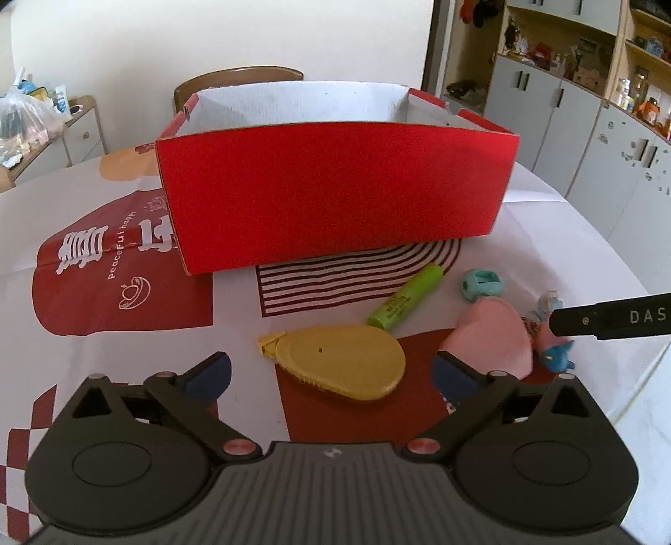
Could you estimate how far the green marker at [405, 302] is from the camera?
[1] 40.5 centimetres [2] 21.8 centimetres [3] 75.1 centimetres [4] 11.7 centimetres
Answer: 2
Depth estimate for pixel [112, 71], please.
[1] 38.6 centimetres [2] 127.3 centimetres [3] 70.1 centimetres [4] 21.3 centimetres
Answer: 3
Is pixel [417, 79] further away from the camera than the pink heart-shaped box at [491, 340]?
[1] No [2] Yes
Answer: 2
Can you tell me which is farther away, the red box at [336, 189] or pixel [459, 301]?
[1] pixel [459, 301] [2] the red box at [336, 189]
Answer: 1
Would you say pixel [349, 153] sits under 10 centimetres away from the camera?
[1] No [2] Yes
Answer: 1
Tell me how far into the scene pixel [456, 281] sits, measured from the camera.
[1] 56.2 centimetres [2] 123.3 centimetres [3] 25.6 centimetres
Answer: 3
